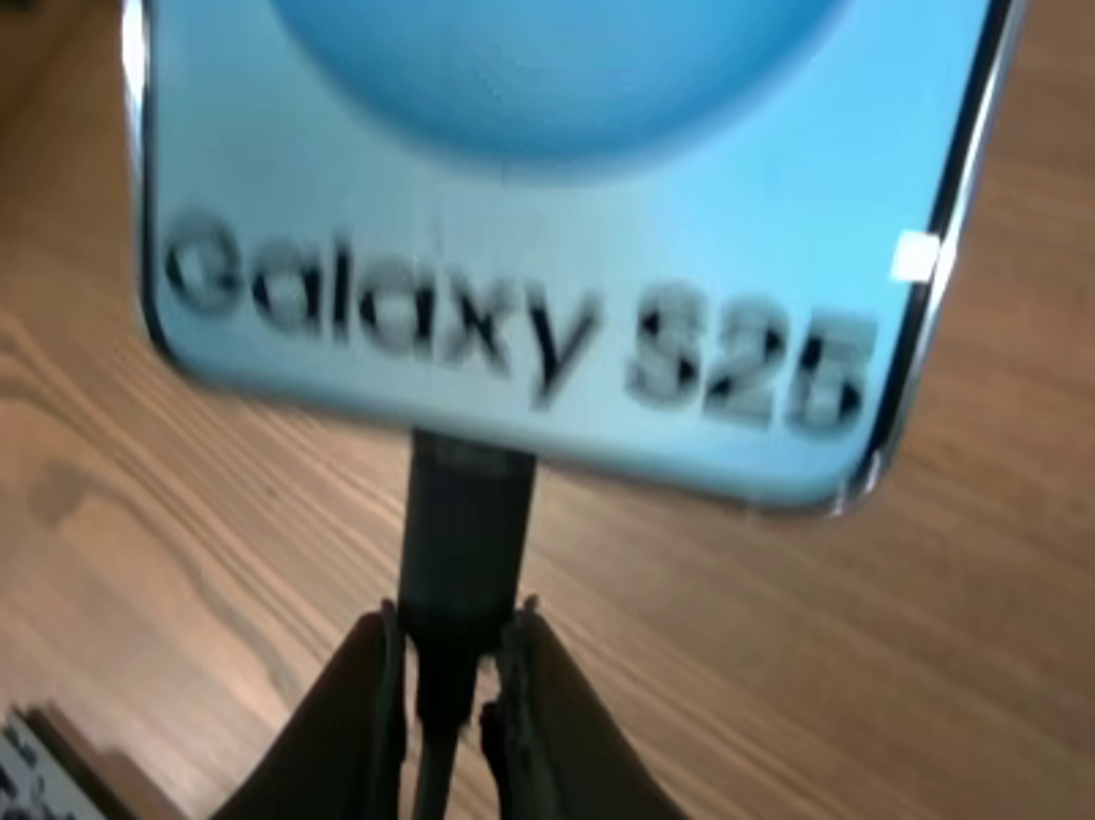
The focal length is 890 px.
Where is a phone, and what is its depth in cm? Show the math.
Location: (562, 85)
Endpoints: (137, 175), (973, 175)
Size in the image = 973 − 137 = 836 px
Real size ≈ 6.9 cm
Depth = focal length × real size / size in the image = 890 × 6.9 / 836 = 7.3 cm
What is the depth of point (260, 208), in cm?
7.9
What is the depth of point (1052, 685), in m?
0.336
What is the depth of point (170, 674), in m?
0.498
